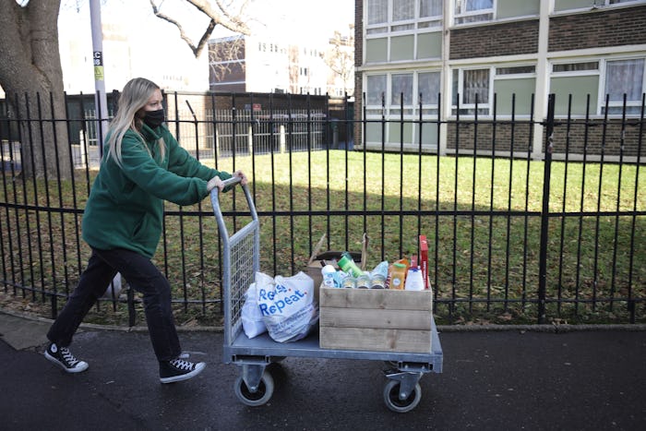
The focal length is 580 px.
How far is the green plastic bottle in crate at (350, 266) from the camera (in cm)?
355.9
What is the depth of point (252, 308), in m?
3.46
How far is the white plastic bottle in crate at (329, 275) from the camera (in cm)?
335.5
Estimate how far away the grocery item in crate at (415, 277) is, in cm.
326.2
